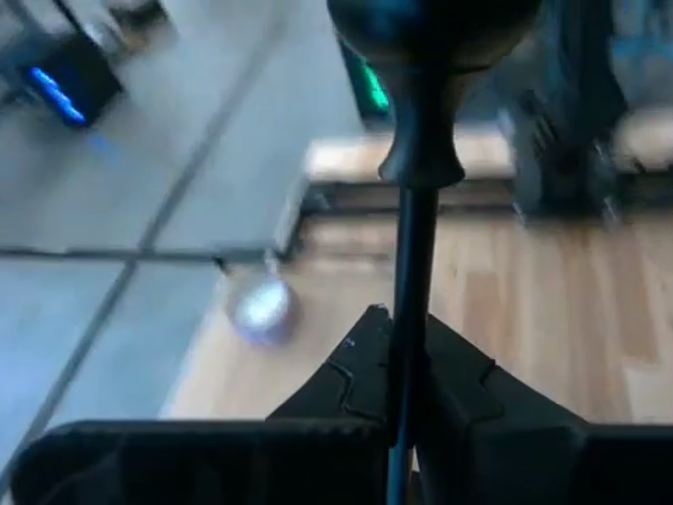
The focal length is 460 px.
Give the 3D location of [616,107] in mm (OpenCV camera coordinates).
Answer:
(290, -151, 456)

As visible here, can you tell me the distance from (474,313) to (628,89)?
0.287 m

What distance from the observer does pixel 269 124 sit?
2.570m

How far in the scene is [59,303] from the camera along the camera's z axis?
2.111 meters

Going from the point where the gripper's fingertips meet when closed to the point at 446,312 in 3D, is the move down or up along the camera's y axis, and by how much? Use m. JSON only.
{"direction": "down", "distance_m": 0.052}

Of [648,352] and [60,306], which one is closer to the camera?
[648,352]

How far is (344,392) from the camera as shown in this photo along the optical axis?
66 mm

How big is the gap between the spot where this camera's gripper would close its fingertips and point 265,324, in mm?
289

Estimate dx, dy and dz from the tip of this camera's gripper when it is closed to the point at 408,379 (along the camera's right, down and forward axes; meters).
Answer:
(-0.001, 0.004, -0.023)

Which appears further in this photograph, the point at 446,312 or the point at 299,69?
the point at 299,69

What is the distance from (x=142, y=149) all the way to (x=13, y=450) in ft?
5.718

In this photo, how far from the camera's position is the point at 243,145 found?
8.241 feet

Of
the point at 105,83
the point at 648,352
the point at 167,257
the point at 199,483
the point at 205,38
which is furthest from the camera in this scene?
the point at 205,38

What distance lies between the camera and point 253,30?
3.440 metres

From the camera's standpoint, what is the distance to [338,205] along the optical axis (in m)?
0.689

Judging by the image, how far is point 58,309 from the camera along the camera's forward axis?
2.093 m

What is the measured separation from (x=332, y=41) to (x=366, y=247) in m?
2.730

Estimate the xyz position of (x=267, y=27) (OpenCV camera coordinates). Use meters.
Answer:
(-0.513, -1.676, 3.408)

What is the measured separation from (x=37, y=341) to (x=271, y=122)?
1.557 m

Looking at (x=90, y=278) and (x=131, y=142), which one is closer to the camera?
(x=90, y=278)

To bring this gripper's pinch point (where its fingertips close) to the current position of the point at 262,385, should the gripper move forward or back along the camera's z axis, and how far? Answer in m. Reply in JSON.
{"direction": "forward", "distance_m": 0.276}

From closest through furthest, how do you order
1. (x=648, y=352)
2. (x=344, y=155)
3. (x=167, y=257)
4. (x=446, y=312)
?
(x=648, y=352) → (x=446, y=312) → (x=344, y=155) → (x=167, y=257)

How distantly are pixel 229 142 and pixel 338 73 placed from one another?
2.534 ft

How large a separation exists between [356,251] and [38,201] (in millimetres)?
2774

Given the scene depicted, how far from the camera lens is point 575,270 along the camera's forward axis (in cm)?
52.2

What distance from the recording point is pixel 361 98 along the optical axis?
2.218 metres

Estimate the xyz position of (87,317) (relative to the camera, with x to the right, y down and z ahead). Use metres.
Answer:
(-1.072, 0.282, 2.000)
